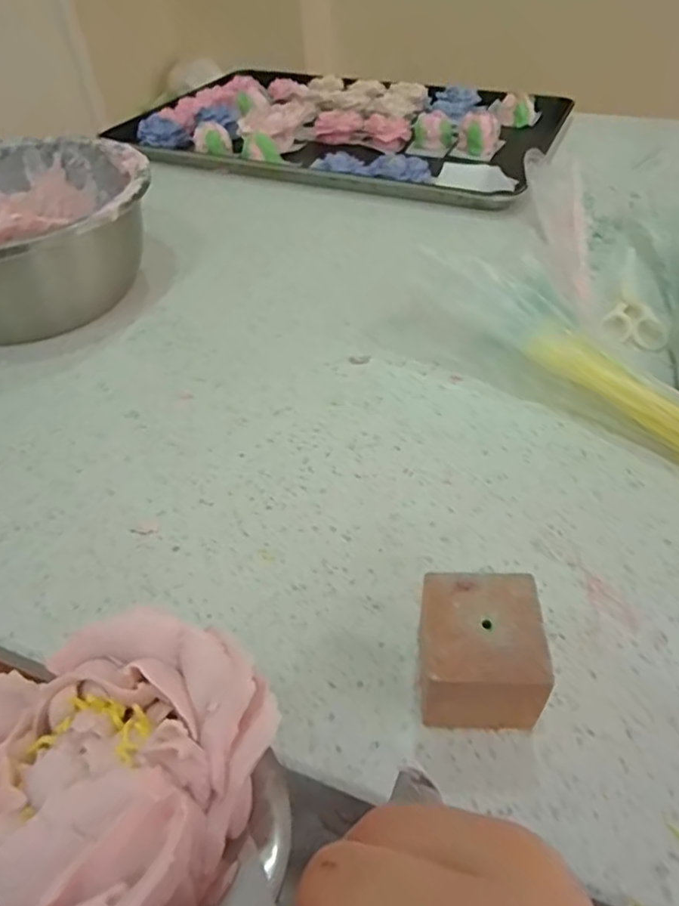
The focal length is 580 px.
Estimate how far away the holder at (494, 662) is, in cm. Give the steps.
Edges: (486, 573), (486, 730)
Real size ≈ 7.1 cm
Size in pixels = 730 − 573 = 157 px
Distance = focal length × real size / size in pixels = 580 × 7.1 / 157 = 26.2 cm
